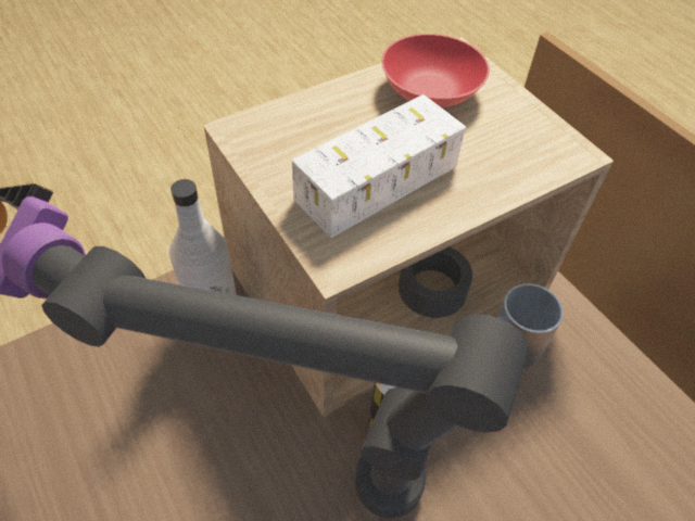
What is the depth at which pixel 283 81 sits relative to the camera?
2.657m

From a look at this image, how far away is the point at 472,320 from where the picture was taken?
0.544 meters

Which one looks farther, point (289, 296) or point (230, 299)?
point (289, 296)

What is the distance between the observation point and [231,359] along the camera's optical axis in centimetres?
93.7

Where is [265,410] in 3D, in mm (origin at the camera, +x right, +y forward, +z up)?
(-116, 889, -213)

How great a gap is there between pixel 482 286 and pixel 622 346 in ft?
0.763

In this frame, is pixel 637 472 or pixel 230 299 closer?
pixel 230 299

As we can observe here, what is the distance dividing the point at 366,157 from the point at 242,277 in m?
0.375

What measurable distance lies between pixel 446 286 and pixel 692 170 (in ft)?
1.435

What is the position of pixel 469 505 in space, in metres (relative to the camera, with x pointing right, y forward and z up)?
(0.160, 0.819, -0.320)

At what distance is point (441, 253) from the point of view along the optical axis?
0.999 metres

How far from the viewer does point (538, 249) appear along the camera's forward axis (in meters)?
0.982

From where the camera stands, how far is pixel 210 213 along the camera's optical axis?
7.173 ft

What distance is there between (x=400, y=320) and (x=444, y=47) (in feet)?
1.341

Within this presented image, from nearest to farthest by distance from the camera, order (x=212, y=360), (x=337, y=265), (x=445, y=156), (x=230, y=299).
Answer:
1. (x=230, y=299)
2. (x=337, y=265)
3. (x=445, y=156)
4. (x=212, y=360)

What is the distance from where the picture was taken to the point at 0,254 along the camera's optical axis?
2.201 feet

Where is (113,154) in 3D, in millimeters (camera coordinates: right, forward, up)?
(-876, 2348, 396)

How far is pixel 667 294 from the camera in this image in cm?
116.4

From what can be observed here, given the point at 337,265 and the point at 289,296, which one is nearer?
the point at 337,265

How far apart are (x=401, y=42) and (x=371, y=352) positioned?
51.2 centimetres

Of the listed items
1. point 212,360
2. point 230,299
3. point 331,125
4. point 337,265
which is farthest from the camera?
point 212,360

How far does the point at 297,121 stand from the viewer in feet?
2.708

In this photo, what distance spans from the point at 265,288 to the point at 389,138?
0.291 metres
